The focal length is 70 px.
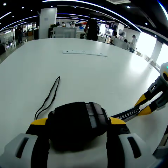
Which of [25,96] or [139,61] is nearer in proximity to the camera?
[25,96]

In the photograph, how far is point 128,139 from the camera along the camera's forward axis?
0.049 m

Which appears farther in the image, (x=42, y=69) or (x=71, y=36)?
(x=71, y=36)

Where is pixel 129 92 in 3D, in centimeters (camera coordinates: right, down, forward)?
(17.0, 3.0, 23.8)

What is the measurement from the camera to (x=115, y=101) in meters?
0.194

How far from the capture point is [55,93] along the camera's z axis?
0.173 metres

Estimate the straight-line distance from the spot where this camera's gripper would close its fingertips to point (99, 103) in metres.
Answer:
0.079

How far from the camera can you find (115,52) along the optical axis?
0.653 metres

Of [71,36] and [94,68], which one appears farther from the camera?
[71,36]

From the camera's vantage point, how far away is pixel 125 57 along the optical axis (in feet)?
1.946

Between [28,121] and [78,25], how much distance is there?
650.7 centimetres

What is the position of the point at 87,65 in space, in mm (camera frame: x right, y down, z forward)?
(13, -81, 314)

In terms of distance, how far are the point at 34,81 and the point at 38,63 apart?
11.9cm

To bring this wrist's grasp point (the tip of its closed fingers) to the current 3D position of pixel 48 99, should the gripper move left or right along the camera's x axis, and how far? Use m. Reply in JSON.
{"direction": "left", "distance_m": 0.085}

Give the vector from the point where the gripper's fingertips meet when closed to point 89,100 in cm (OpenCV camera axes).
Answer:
(1.3, -2.0, 6.8)

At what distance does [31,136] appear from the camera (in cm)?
4.6

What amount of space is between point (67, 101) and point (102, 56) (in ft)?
1.261

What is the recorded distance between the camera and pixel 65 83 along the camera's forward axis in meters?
0.212

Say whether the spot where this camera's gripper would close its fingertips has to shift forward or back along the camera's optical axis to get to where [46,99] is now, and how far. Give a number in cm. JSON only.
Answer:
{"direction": "forward", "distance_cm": 4.0}

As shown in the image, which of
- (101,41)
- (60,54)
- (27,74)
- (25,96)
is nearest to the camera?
(25,96)

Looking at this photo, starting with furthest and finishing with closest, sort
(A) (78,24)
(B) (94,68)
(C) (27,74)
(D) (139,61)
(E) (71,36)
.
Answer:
1. (A) (78,24)
2. (E) (71,36)
3. (D) (139,61)
4. (B) (94,68)
5. (C) (27,74)

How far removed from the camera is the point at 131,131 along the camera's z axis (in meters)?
0.129

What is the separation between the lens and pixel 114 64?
392 mm

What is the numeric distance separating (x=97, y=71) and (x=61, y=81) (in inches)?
5.85

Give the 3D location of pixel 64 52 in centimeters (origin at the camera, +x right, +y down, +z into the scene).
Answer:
(-10.6, -17.8, 38.2)

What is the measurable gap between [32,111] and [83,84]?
159 millimetres

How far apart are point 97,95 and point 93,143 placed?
0.414 feet
